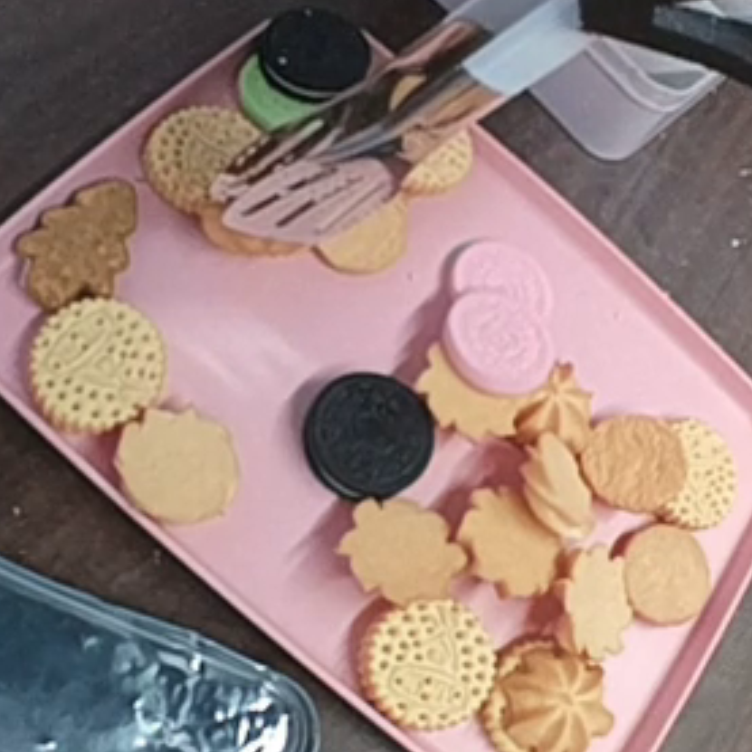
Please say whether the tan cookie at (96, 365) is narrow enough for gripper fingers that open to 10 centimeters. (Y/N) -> Y
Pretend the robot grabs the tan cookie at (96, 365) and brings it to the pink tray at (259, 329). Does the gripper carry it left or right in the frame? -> Right
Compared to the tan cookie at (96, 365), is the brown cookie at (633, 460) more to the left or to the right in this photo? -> Right
